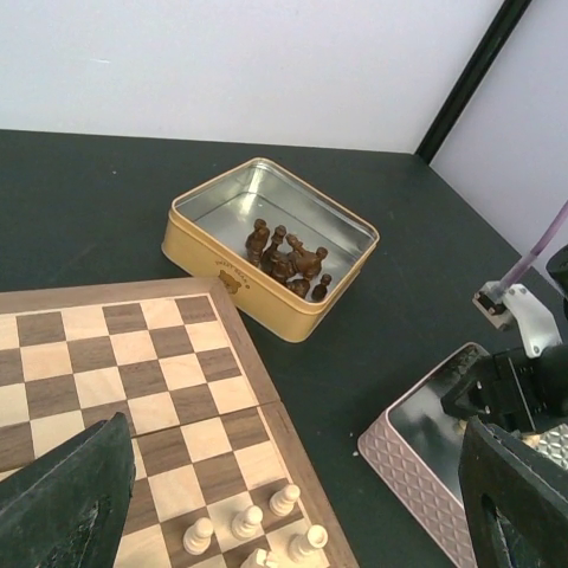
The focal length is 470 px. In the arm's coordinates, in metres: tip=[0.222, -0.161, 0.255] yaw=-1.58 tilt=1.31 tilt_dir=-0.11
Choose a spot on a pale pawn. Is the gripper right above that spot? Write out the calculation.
Pale pawn: pixel (284, 499)
Spot straight below the gripper: below the image
Error right in the image ~ 0.065 m
Error up in the image ~ 0.082 m
Image right, in the arm's axes = (cos(yaw), sin(yaw)) = (cos(-1.58), sin(-1.58)) = (-0.009, -1.000)
Image up, in the arm's axes = (-sin(yaw), cos(yaw)) = (1.000, -0.009)
Move = error right * image right + error up * image up = 0.065 * (-0.009, -1.000) + 0.082 * (1.000, -0.009) = (0.081, -0.066) m
Goal = tip + move = (0.222, -0.161) + (0.081, -0.066) = (0.303, -0.227) m
Distance to move = sqrt(0.081**2 + (-0.066)**2) = 0.104 m
Lined up (within 0.02 m)? 0.104 >= 0.02, so no
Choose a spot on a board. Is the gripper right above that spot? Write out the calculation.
Board: pixel (18, 369)
Spot straight below the gripper: below the image
Error right in the image ~ -0.125 m
Error up in the image ~ 0.147 m
Image right, in the arm's axes = (cos(yaw), sin(yaw)) = (cos(-1.58), sin(-1.58)) = (-0.009, -1.000)
Image up, in the arm's axes = (-sin(yaw), cos(yaw)) = (1.000, -0.009)
Move = error right * image right + error up * image up = -0.125 * (-0.009, -1.000) + 0.147 * (1.000, -0.009) = (0.148, 0.124) m
Goal = tip + move = (0.222, -0.161) + (0.148, 0.124) = (0.370, -0.037) m
Distance to move = sqrt(0.148**2 + 0.124**2) = 0.193 m
Lined up (within 0.02 m)? 0.193 >= 0.02, so no
